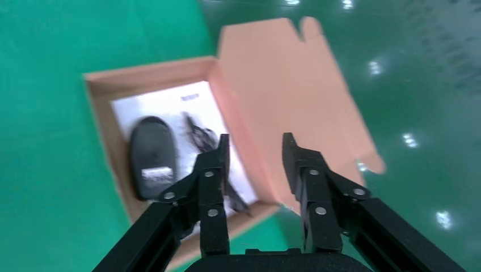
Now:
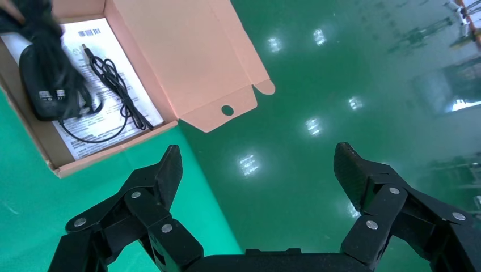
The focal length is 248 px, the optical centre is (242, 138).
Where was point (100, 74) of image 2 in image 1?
[198, 145]
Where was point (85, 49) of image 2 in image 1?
[187, 117]
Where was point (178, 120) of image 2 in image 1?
[280, 207]
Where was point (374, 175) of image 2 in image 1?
on the gripper
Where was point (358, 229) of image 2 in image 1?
on the gripper
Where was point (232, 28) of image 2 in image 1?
[337, 92]
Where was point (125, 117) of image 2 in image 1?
hidden
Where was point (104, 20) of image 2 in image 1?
[205, 83]
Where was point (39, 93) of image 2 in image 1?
[142, 171]
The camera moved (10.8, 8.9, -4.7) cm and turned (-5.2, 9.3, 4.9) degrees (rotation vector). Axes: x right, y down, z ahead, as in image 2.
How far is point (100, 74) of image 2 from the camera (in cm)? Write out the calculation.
In image 1: (198, 145)
Lens distortion: small
Without the rotation = (198, 145) rotated by (5.2, -9.3, -4.9) degrees = (155, 128)
Parallax in x = 155 - 100 = 55 px
Pixels from centre = 155 - 242 = -87 px
Depth = (focal length · move right - pixels from centre · move ahead) / parallax = (248 · 10.8 - (-87) · (-4.7)) / 55 = (2678.4 - 408.9) / 55 = 2269.5 / 55 = 41.3 cm
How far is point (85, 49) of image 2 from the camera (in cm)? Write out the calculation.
In image 1: (187, 117)
Lens distortion: small
Without the rotation = (187, 117) rotated by (5.2, -9.3, -4.9) degrees = (139, 99)
Parallax in x = 139 - 85 = 54 px
Pixels from centre = 139 - 242 = -103 px
Depth = (focal length · move right - pixels from centre · move ahead) / parallax = (248 · 10.8 - (-103) · (-4.7)) / 54 = (2678.4 - 484.1) / 54 = 2194.3 / 54 = 40.6 cm
